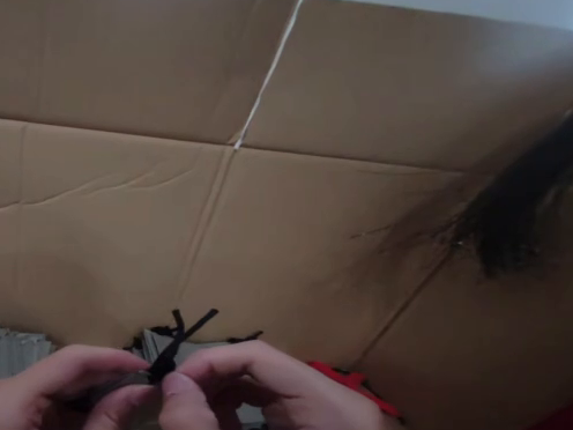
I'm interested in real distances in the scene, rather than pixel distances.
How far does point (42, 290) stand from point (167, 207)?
0.785ft

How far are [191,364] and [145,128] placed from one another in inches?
15.24

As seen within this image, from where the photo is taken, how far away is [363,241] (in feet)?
2.13

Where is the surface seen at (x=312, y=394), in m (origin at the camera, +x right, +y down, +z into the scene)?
(0.014, 0.092, 0.151)

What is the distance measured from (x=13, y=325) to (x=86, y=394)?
1.383 ft

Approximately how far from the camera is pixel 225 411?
7.49 inches

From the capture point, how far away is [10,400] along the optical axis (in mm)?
97

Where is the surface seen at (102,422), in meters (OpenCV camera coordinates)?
(-0.068, 0.118, 0.129)

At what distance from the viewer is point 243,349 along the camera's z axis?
16.9 centimetres

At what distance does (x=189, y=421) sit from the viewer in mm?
133

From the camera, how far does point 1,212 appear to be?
0.39 m

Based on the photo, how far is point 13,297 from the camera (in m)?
0.43

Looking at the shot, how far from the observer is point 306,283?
2.126ft

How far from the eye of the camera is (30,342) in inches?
15.76

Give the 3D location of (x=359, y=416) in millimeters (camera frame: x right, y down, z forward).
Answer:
(30, 98, 149)
